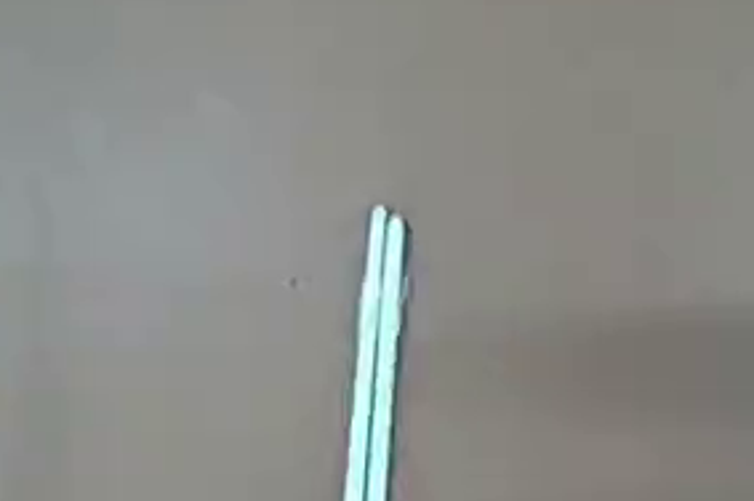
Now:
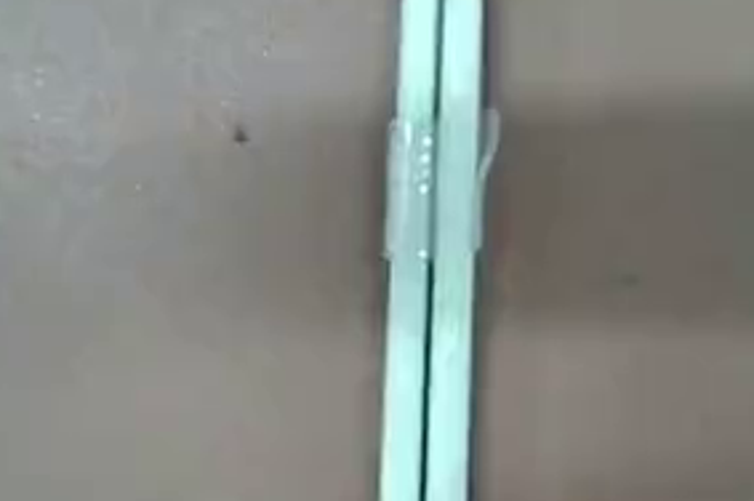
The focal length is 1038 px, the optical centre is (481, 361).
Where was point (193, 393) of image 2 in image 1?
[260, 407]
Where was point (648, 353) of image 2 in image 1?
[473, 397]
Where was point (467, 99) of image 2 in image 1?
[394, 279]
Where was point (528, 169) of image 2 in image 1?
[421, 311]
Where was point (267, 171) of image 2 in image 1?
[302, 307]
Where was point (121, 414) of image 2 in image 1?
[225, 416]
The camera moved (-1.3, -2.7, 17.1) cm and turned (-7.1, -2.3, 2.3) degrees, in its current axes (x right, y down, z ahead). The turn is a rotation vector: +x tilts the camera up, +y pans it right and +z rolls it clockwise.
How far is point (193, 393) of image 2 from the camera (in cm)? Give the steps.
Same point in image 1: (260, 407)
Lens distortion: small
Corrected for the turn = (260, 407) rotated by (7.1, 2.3, -2.3) degrees = (302, 286)
Disparity in x = 302 - 193 = 109 px
Pixels from centre = 302 - 481 = -179 px
Depth = (focal length * move right - pixels from centre * move ahead) / disparity = (1038 * (-1.3) - (-179) * 17.1) / 109 = (-1349.4 - (-3060.9)) / 109 = 1711.5 / 109 = 15.7 cm
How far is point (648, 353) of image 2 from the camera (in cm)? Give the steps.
Same point in image 1: (473, 397)
Lens distortion: small
Corrected for the turn = (473, 397) rotated by (7.1, 2.3, -2.3) degrees = (514, 268)
Disparity in x = 514 - 648 = -134 px
Pixels from centre = 514 - 481 = 33 px
Depth = (focal length * move right - pixels from centre * move ahead) / disparity = (1038 * (-1.3) - 33 * 17.1) / (-134) = (-1349.4 - 564.3) / (-134) = -1913.7 / (-134) = 14.3 cm
